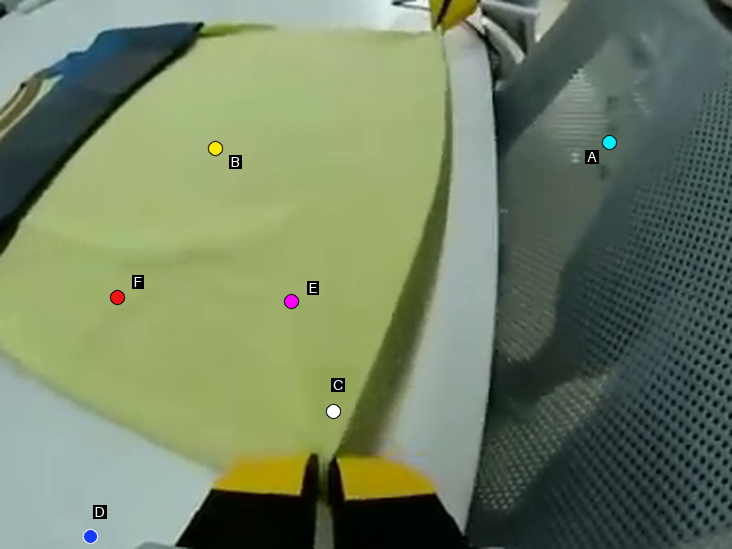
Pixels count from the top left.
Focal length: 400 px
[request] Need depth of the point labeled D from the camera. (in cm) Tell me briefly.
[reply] Close to 10.6 cm.
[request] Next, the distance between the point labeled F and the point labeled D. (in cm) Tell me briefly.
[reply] approx 10.7 cm
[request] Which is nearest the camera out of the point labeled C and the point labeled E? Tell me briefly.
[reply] Looks like the point labeled C.
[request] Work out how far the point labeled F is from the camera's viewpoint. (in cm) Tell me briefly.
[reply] Looks like 15.7 cm.
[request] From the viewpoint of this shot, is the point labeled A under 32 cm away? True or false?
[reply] true
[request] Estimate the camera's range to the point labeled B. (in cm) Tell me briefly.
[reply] Estimated at 22.3 cm.
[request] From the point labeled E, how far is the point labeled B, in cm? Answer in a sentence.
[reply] That's roughly 12.1 cm.
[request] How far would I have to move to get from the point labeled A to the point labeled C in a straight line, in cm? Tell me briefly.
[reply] Looks like 18.4 cm.
